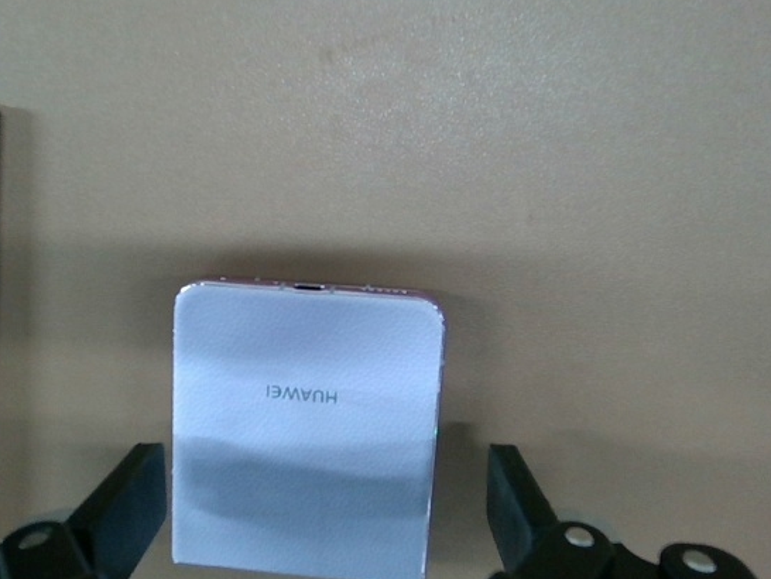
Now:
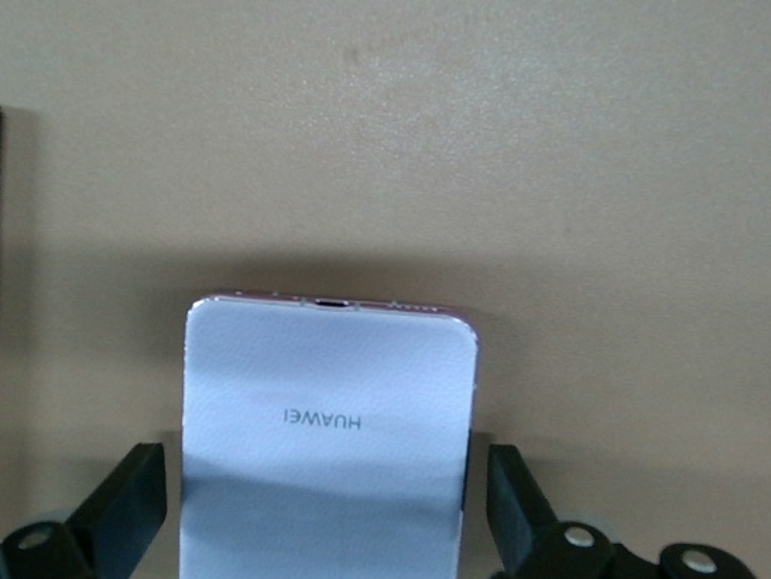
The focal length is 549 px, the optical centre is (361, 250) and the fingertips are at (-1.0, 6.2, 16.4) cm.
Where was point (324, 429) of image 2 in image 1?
[303, 403]
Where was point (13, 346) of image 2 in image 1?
[14, 335]
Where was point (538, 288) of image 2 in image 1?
[505, 272]
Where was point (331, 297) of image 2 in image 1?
[309, 281]
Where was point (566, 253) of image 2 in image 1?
[530, 239]
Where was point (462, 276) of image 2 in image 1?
[432, 261]
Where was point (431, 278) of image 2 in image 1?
[403, 264]
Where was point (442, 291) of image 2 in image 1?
[414, 276]
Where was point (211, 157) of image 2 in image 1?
[196, 152]
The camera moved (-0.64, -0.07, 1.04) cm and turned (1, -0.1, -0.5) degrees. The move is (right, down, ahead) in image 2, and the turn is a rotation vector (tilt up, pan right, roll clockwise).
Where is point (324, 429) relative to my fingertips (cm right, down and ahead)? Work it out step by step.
Match in image 1: (303, 403)
Lens distortion: small
Without the rotation = (303, 403) rotated by (-1, 0.1, 0.5) degrees = (302, 413)
Shift in x = 302 - 324 = -22 px
Pixels from centre = 302 - 361 = -59 px
Depth = (focal length × move right - pixels from centre × move ahead) / shift = (549 × (-0.64) - (-59) × 1.04) / (-22) = (-351.36 - (-61.36)) / (-22) = -290 / (-22) = 13.2 cm
Right of the camera = (x - centre x) × depth / focal length = (324 - 361) × 13.2 / 549 = -0.9 cm
Down from the camera = (y - centre y) × depth / focal length = (429 - 250) × 13.2 / 549 = 4.3 cm
From the fingertips = (right, down, depth) - fingertips = (-0.9, 4.3, 13.2) - (-1.0, 6.2, 16.4) = (0.1, -1.9, -3.2) cm
Between the fingers? no
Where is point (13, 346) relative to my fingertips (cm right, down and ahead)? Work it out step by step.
Match in image 1: (14, 335)
Lens distortion: small
Without the rotation = (14, 335) rotated by (-1, 0.1, 0.5) degrees = (14, 342)
Shift in y = 342 - 346 = -4 px, too small to triangulate
Depth ≈ 15.3 cm
Right of the camera = (x - centre x) × depth / focal length = (13 - 361) × 15.3 / 549 = -9.7 cm
Down from the camera = (y - centre y) × depth / focal length = (346 - 250) × 15.3 / 549 = 2.7 cm
From the fingertips = (right, down, depth) - fingertips = (-9.7, 2.7, 15.3) - (-1.0, 6.2, 16.4) = (-8.7, -3.5, -1.1) cm
Between the fingers? no
